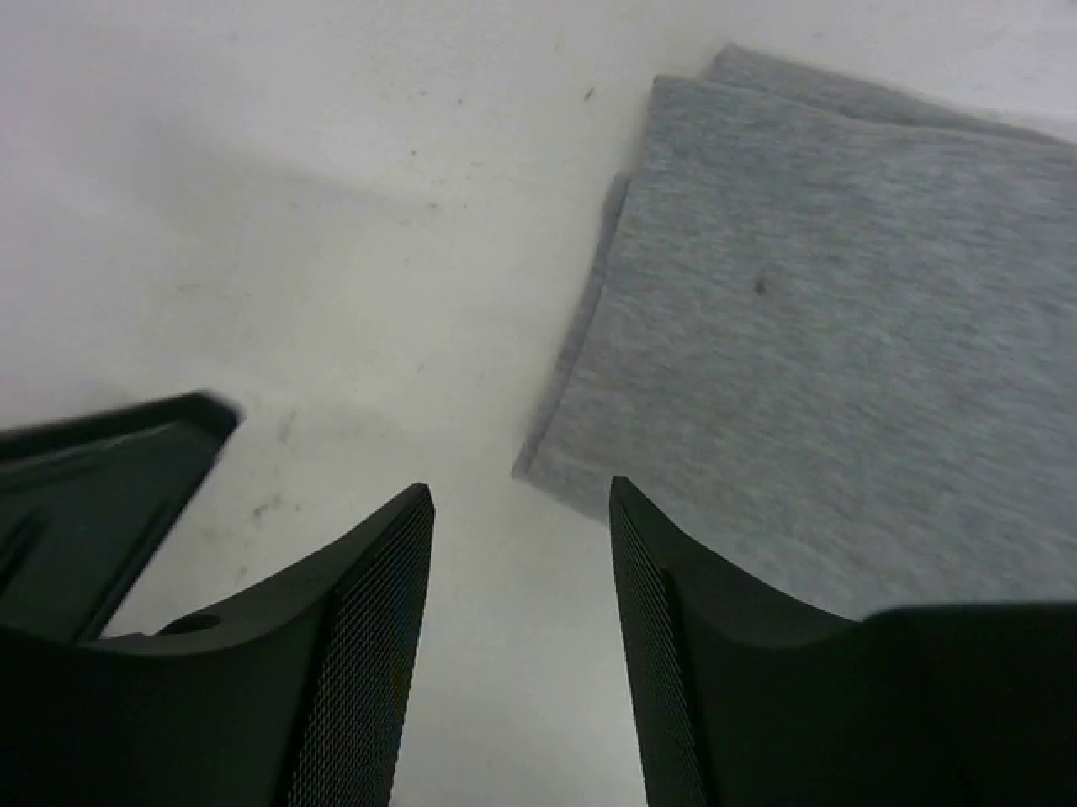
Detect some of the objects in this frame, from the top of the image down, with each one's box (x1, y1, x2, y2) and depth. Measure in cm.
gray folded cloth: [517, 50, 1077, 615], 22.4 cm
black plastic object: [0, 393, 239, 642], 14.6 cm

